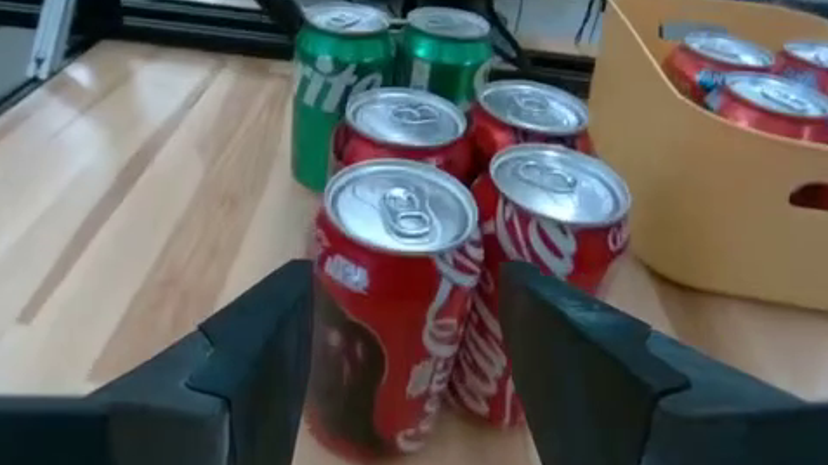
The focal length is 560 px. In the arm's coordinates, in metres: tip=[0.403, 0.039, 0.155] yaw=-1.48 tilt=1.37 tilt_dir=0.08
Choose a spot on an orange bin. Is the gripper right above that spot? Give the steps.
Orange bin: at (714, 174)
Spot straight below the gripper: below the picture
Offset right in the picture ≈ 0.194 m
Offset up in the picture ≈ 0.184 m
Picture right, in the arm's axes = (cos(yaw), sin(yaw)) = (cos(-1.48), sin(-1.48)) = (0.091, -0.996)
Picture up, in the arm's axes = (-sin(yaw), cos(yaw)) = (0.996, 0.091)
Move = offset right × picture right + offset up × picture up = 0.194 × (0.091, -0.996) + 0.184 × (0.996, 0.091) = (0.201, -0.176) m
Goal = tip + move = (0.403, 0.039) + (0.201, -0.176) = (0.604, -0.137) m
Length of the move = √(0.201² + (-0.176)²) = 0.267 m
Lined up (within 0.02 m)? 0.267 ≥ 0.02, so no
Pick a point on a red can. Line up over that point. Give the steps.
Red can: at (551, 195)
Spot straight below the gripper: below the picture
Offset right in the picture ≈ 0.067 m
Offset up in the picture ≈ 0.096 m
Picture right, in the arm's axes = (cos(yaw), sin(yaw)) = (cos(-1.48), sin(-1.48)) = (0.091, -0.996)
Picture up, in the arm's axes = (-sin(yaw), cos(yaw)) = (0.996, 0.091)
Move = offset right × picture right + offset up × picture up = 0.067 × (0.091, -0.996) + 0.096 × (0.996, 0.091) = (0.102, -0.058) m
Goal = tip + move = (0.403, 0.039) + (0.102, -0.058) = (0.505, -0.019) m
Length of the move = √(0.102² + (-0.058)²) = 0.117 m
Lined up before the move (within 0.02 m)? 0.117 ≥ 0.02, so no
